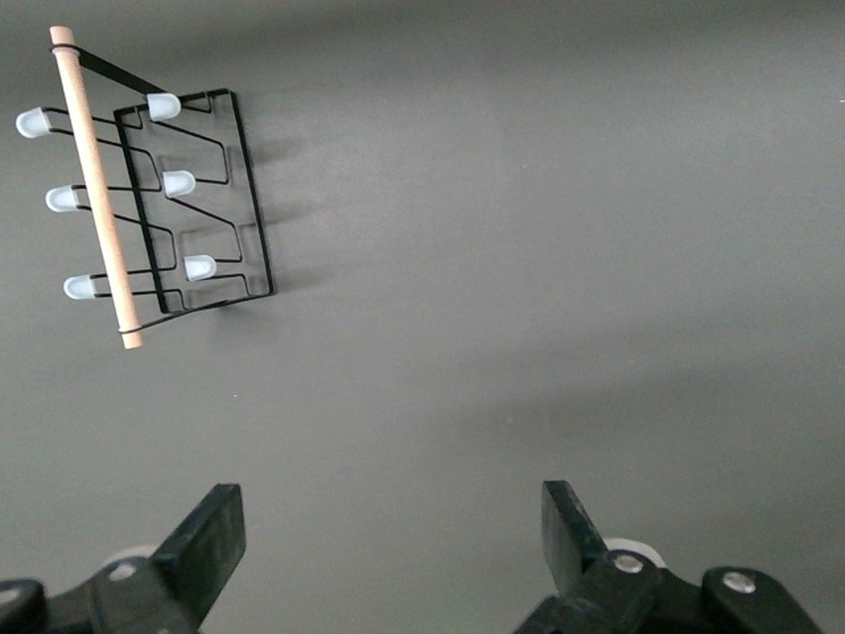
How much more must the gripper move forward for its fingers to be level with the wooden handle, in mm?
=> 247
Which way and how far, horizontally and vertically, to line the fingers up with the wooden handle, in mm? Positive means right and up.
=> [-266, +246]
